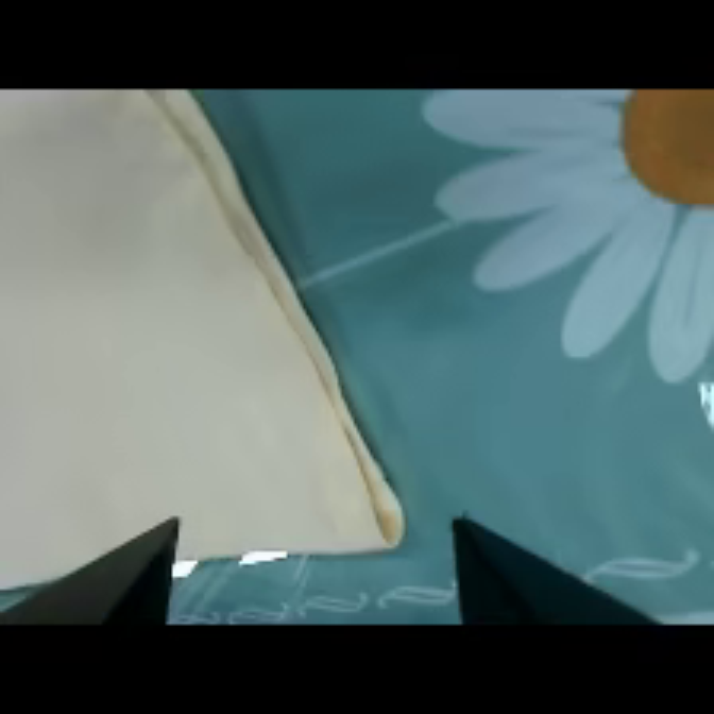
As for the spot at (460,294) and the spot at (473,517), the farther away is the spot at (473,517).
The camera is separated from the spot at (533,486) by 22.2 cm.
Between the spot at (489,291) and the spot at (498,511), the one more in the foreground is the spot at (489,291).
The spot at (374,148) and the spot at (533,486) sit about 11.0 cm from each other.
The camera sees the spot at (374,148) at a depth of 18.9 cm.
